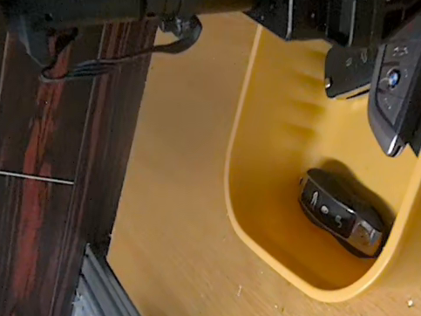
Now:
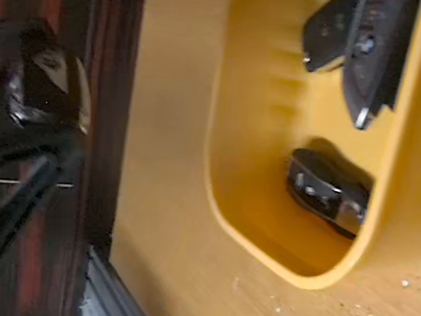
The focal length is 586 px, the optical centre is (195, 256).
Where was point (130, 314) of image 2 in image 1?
[125, 314]
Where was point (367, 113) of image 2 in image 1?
[387, 142]
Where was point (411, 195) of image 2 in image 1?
out of view
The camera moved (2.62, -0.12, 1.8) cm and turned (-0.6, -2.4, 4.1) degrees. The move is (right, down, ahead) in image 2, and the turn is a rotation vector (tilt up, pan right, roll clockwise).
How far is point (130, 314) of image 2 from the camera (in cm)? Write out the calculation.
Match in image 1: (125, 314)
Lens distortion: small
Without the rotation = (125, 314) rotated by (0.6, 2.4, -4.1) degrees = (154, 312)
Parallax in x = 154 − 130 = 24 px
Pixels from centre = 154 − 195 = -41 px
Depth = (focal length × move right − pixels from centre × move ahead) / parallax = (586 × 2.62 − (-41) × 1.8) / 24 = (1535.32 − (-73.8)) / 24 = 1609.12 / 24 = 67.0 cm
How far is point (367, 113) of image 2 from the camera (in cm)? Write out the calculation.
Match in image 1: (387, 142)
Lens distortion: small, but non-square pixels can throw off triangulation
Estimated depth ≈ 29.4 cm
